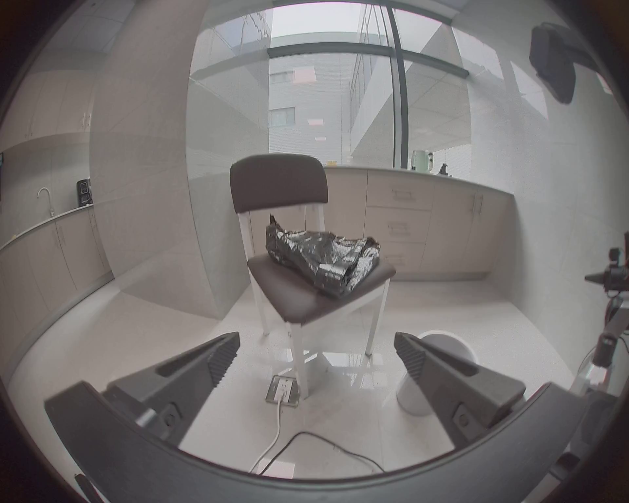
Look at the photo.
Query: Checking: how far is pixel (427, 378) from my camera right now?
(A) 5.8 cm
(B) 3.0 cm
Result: (A) 5.8 cm
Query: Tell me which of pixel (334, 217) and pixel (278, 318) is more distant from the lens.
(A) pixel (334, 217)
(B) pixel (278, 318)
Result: (A) pixel (334, 217)
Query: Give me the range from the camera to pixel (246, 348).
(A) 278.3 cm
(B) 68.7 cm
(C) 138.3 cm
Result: (B) 68.7 cm
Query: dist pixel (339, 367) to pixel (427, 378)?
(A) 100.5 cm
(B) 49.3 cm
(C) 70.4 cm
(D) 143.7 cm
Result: (C) 70.4 cm
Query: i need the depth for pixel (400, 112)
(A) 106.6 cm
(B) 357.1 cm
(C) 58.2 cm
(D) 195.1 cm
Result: (A) 106.6 cm
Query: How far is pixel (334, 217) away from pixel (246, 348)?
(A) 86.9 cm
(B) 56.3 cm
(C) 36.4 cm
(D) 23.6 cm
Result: (A) 86.9 cm
